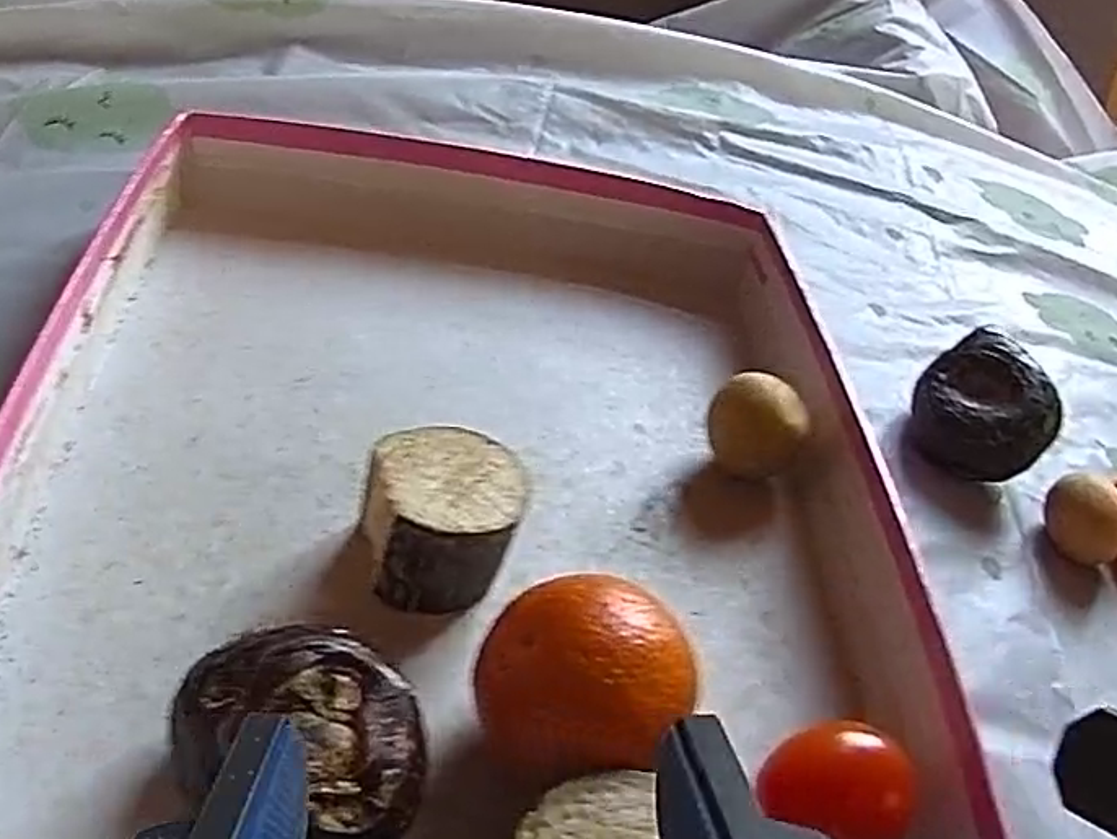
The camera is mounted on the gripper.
estimated width of the small yellow fruit at <759, 419> ... 2.6 centimeters.
shallower of the small yellow fruit at <759, 419> and the dark wrinkled fruit at <360, 729> ... The dark wrinkled fruit.
